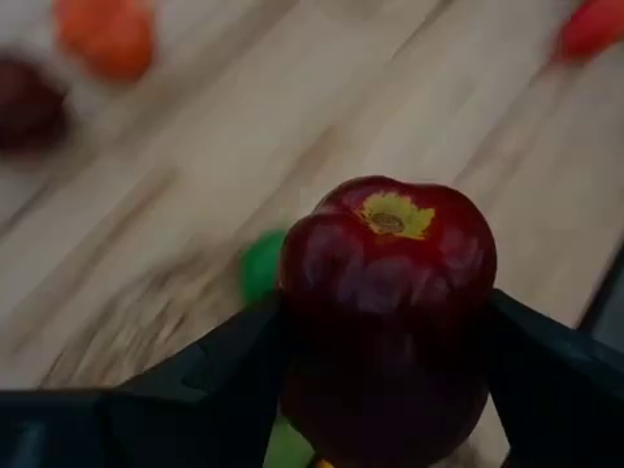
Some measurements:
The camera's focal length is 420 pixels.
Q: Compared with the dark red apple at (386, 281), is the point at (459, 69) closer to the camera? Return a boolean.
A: false
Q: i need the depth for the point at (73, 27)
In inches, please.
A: 13.6 in
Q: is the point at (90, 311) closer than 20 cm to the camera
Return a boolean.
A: false
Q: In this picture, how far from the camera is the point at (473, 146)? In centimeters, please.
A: 44.7 cm
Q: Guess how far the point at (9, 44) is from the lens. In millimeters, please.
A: 388 mm
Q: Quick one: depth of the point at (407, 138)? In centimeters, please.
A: 43.5 cm
